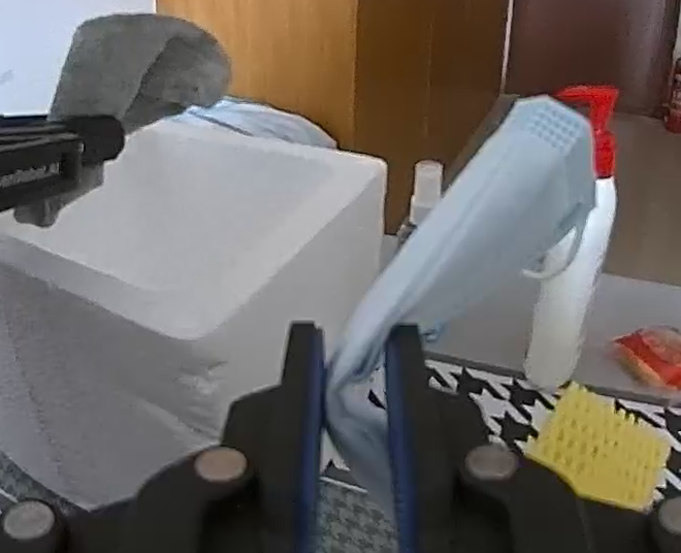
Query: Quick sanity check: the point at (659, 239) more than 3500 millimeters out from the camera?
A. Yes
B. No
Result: B
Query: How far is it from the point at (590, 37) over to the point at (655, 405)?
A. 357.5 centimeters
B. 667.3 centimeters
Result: A
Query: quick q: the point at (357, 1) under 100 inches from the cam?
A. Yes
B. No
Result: A
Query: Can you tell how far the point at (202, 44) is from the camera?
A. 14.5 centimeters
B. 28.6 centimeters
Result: B
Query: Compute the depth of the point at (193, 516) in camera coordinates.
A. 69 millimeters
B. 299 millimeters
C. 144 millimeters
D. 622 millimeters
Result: A
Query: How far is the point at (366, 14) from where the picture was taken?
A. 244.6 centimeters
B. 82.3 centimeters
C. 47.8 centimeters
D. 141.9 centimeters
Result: D
